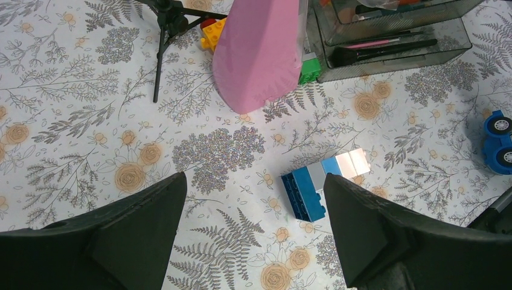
Query: If the hand sits mid-frame, which side of it, right or left, has more room to spare because of the pink pencil at (386,41)?
Result: left
Query: If you swept your gaze across the photo from one side edge to the other, which edge, left or right, should you start from to reach the fluffy black brush at (343,57) as early as possible?
Result: right
Query: Would telling the robot to swing its gripper leftward in the camera frame send it toward it or away from it, with respect to the fluffy black brush at (343,57)?
Result: away from it
